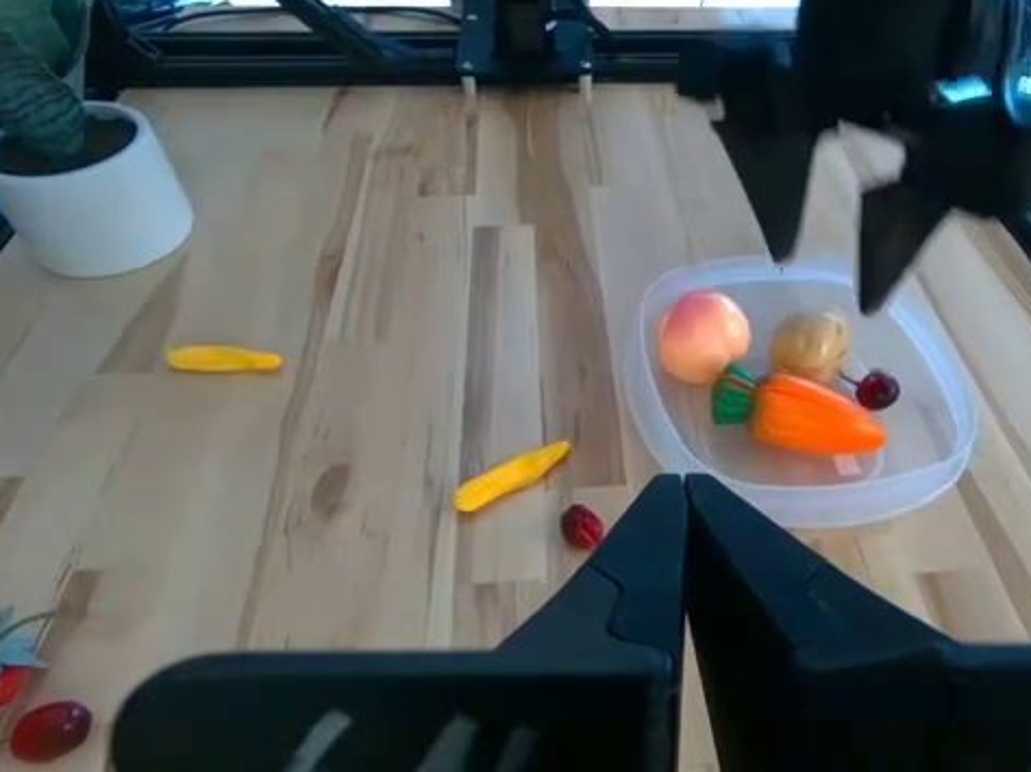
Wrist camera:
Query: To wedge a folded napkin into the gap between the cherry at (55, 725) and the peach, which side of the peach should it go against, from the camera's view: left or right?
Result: left
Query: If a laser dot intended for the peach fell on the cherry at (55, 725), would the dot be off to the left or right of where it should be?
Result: left
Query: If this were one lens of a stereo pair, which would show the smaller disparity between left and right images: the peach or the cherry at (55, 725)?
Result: the peach
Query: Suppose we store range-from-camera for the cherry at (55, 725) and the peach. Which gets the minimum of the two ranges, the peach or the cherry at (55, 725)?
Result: the cherry
